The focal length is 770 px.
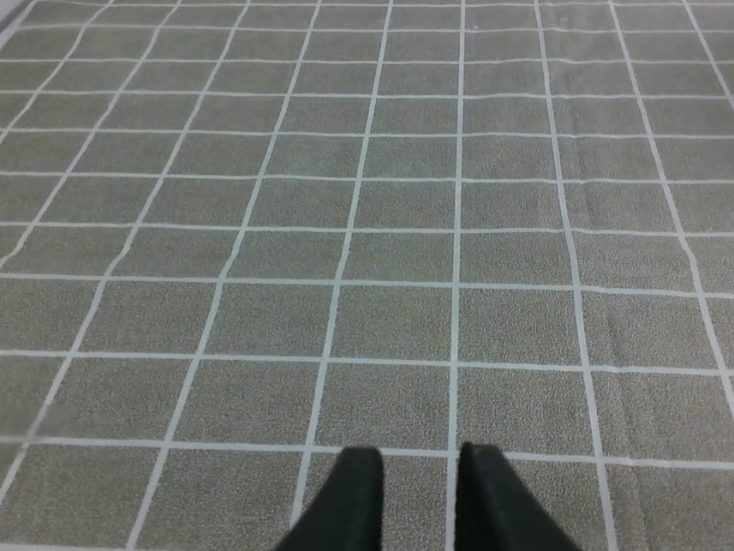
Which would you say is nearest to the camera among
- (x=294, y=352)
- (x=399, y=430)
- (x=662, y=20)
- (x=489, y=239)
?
(x=399, y=430)

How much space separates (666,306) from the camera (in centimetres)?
29.8

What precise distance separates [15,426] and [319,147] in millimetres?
197

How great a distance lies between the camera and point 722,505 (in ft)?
0.763

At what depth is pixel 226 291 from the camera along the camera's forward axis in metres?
0.317

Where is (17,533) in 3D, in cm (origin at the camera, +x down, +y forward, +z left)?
(7.9, 23.9, 10.7)

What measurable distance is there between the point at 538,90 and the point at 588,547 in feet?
0.903

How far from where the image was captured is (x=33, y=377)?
28.7cm

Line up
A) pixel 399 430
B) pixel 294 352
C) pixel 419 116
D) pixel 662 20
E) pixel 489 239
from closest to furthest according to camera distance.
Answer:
pixel 399 430 < pixel 294 352 < pixel 489 239 < pixel 419 116 < pixel 662 20

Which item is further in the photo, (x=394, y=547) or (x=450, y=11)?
(x=450, y=11)

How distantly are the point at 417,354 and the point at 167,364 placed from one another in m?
0.093

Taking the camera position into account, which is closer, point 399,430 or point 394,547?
point 394,547

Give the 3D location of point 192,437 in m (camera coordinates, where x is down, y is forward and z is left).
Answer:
(0.055, 0.263, 0.059)

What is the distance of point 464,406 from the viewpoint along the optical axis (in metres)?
0.266

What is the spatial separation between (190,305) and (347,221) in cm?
8.1

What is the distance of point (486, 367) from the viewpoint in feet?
0.917

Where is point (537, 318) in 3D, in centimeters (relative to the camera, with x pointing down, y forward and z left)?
(1.7, 29.6, -6.6)

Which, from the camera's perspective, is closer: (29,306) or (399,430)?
(399,430)

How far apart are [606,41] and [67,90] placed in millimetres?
318

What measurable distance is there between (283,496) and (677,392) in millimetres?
139

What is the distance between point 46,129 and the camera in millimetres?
422

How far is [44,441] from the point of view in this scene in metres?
0.265

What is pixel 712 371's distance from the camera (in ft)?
0.894
